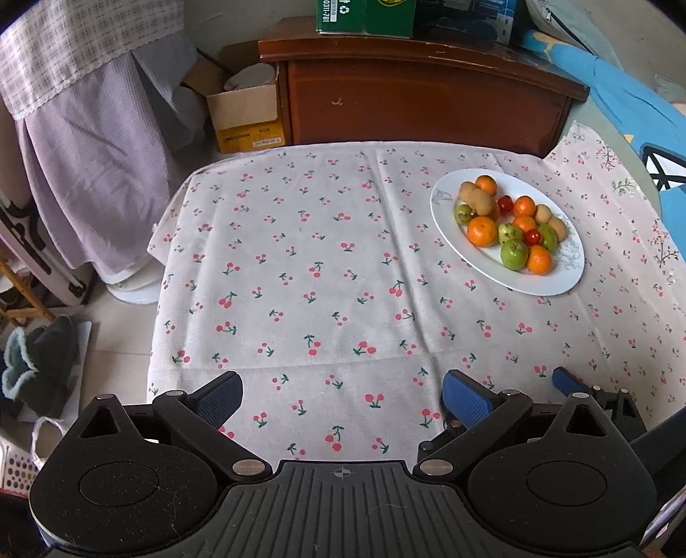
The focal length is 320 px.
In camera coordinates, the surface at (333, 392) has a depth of 231 millimeters.
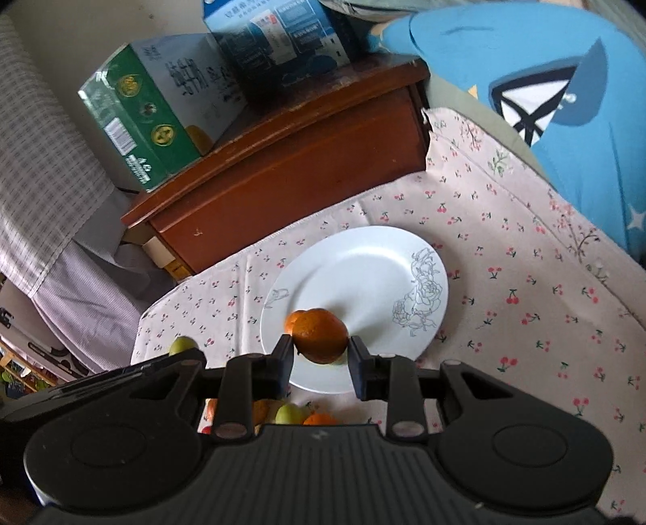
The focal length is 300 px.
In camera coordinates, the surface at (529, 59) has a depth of 129 millimeters.
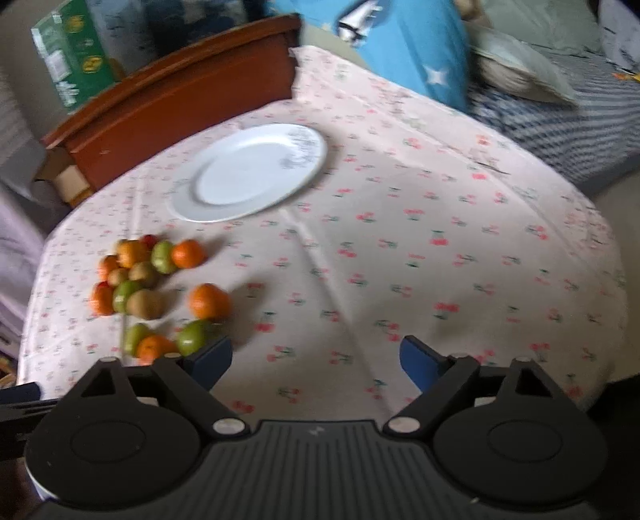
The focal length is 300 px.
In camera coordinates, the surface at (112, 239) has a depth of 341 millimeters.
